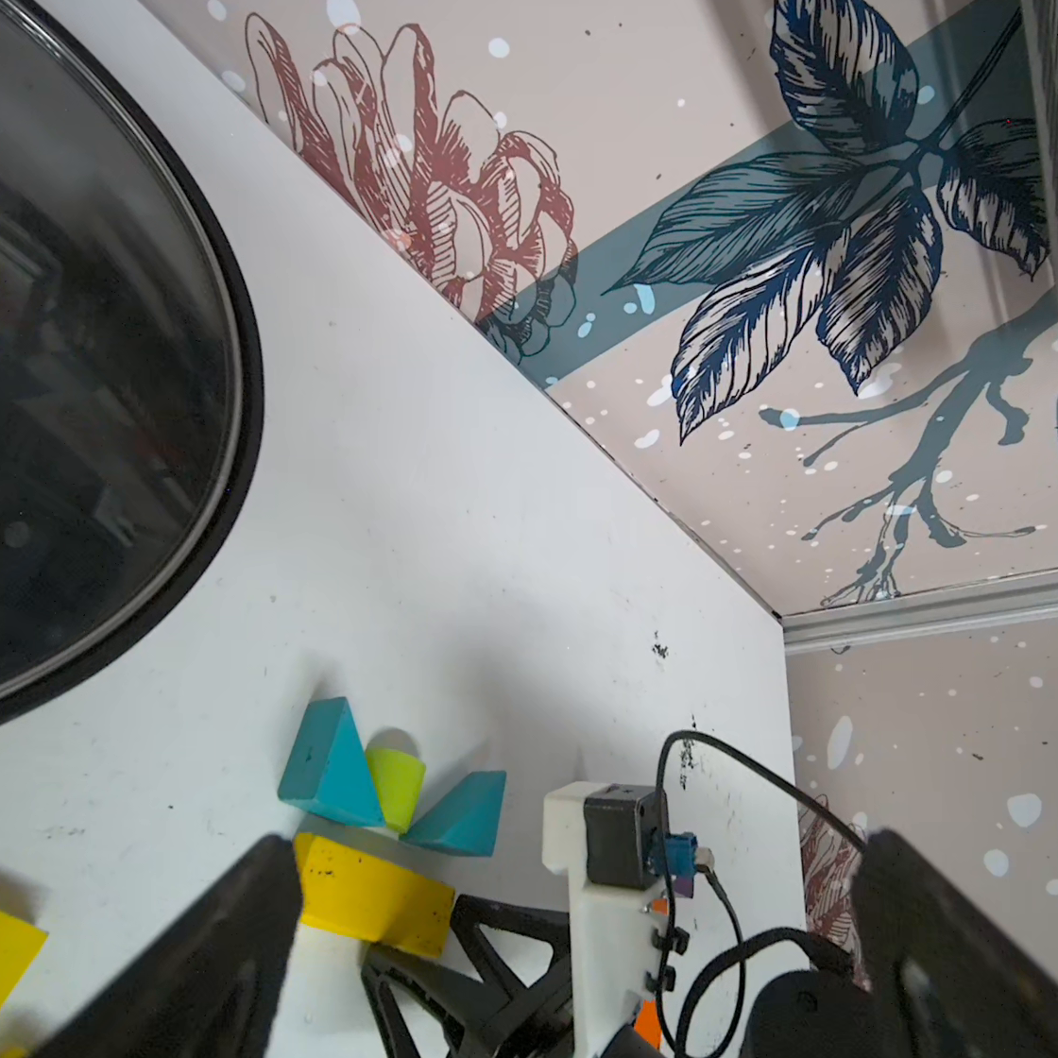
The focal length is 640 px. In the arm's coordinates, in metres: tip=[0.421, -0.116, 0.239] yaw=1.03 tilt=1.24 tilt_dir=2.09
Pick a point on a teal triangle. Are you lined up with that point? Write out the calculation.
Teal triangle: at (324, 785)
Spot straight below the gripper: (16, 865)
Error right in the picture: about 0.088 m
Error up in the picture: about 0.028 m
Picture right, in the arm's axes = (cos(yaw), sin(yaw)) = (cos(1.03), sin(1.03)) = (0.515, 0.857)
Picture up, in the arm's axes = (-sin(yaw), cos(yaw)) = (-0.857, 0.515)
Move = error right * picture right + error up * picture up = 0.088 * (0.515, 0.857) + 0.028 * (-0.857, 0.515) = (0.021, 0.090) m
Target = tip + move = (0.421, -0.116) + (0.021, 0.090) = (0.442, -0.026) m
Distance to move = sqrt(0.021^2 + 0.090^2) = 0.092 m
Lined up (within 0.02 m)? 0.092 >= 0.02, so no
